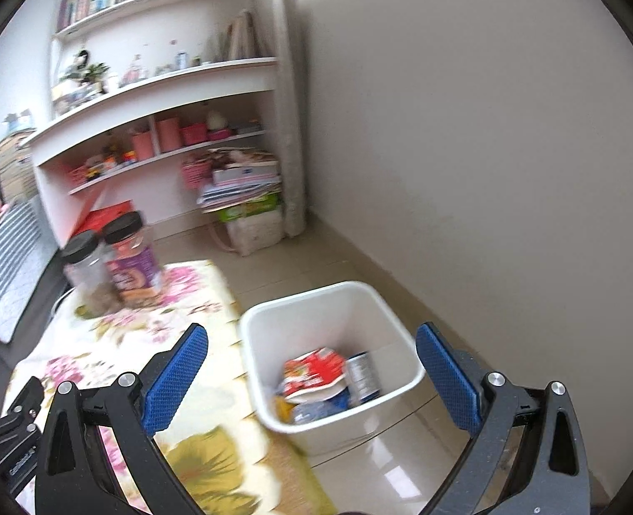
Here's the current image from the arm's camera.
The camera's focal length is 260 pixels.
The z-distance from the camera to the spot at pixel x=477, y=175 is 15.3 inches.
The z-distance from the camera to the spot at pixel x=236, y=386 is 11.4 inches.
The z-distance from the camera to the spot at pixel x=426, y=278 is 23.6 inches.
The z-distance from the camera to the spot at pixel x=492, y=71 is 10.5 inches.
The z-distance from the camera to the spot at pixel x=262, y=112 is 38.0 inches.
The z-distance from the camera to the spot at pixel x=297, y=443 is 12.0 inches.
